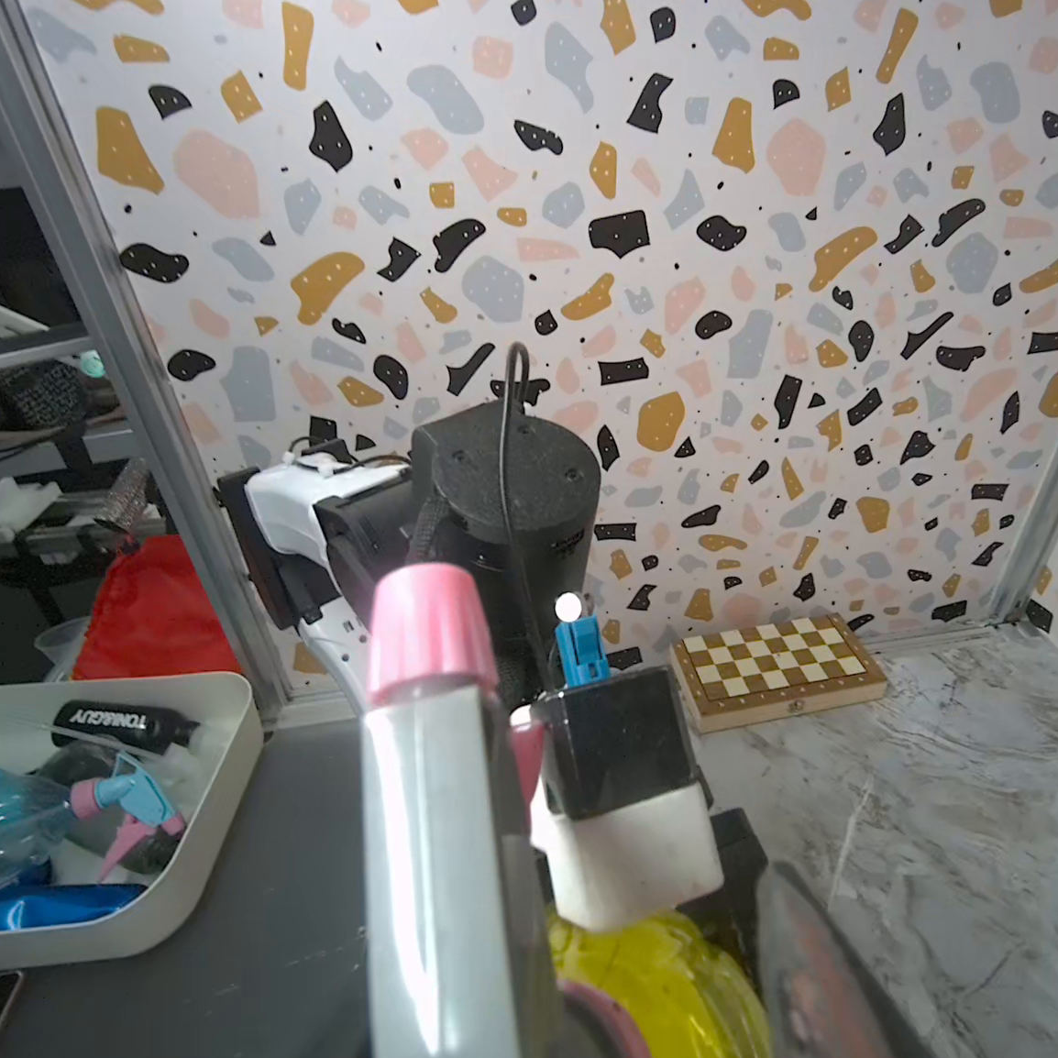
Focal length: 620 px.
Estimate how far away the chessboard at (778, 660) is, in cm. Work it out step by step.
True size ≈ 12.3 cm
Opposite edges: (771, 622), (789, 714)
Size in pixels = √((789 - 771)² + (714 - 622)²) = 94 px
Depth = focal length × true size / size in pixels = 620 × 12.3 / 94 = 81.1 cm
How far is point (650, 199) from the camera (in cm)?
57.0
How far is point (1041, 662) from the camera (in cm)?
81.5
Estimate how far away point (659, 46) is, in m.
0.513
